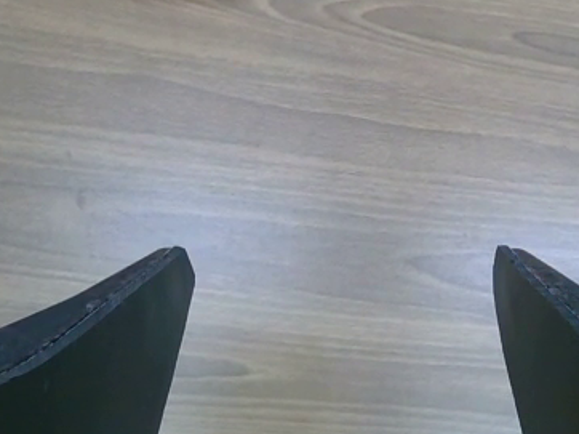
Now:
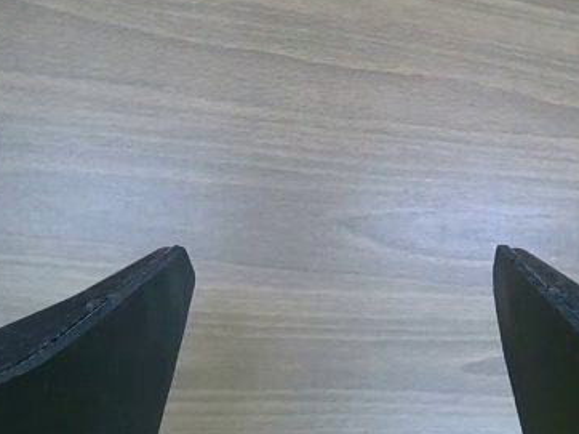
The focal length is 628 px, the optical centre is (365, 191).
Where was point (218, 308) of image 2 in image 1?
[302, 330]
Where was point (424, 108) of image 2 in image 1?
[481, 162]
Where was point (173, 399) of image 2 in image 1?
[263, 406]
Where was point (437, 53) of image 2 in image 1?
[493, 114]
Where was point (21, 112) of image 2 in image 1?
[150, 166]
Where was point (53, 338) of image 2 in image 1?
on the gripper
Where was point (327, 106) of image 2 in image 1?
[396, 161]
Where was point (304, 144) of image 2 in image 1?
[376, 194]
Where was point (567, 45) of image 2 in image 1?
out of view
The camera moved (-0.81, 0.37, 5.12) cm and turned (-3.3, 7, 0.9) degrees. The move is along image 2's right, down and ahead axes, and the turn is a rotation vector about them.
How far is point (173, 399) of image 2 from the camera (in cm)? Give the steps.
Same point in image 1: (263, 406)
Lens distortion: small
With the camera's turn undone = (263, 406) rotated by (3.3, -7, -0.9) degrees = (188, 374)
Shift in y = 374 − 399 = -25 px
Pixels from centre = 374 − 191 = 183 px
Depth = (focal length × move down − pixels from centre × move ahead) / shift = (628 × 0.37 − 183 × 5.12) / (-25) = (232.36 − 936.96) / (-25) = -704.6 / (-25) = 28.2 cm
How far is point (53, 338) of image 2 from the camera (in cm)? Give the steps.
Same point in image 1: it moves with the camera, so can't triangulate
Depth by eye ≈ 9.0 cm
